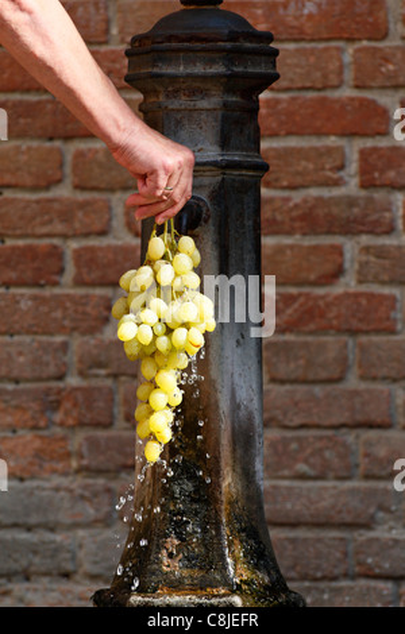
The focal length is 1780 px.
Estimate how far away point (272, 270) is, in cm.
268.3
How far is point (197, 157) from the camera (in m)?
2.00
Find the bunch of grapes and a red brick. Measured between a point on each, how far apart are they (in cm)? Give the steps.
Bunch of grapes: pixel (164, 329), depth ≈ 191.8 cm
Red brick: pixel (327, 215), depth ≈ 268.0 cm
Offset across the image ≈ 28.4 cm
Depth offset = 268.0 - 191.8 = 76.2 cm
Straight-line distance = sqrt(offset across the image^2 + depth offset^2) = sqrt(28.4^2 + 76.2^2) = 81.3 cm
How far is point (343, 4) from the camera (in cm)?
268.4
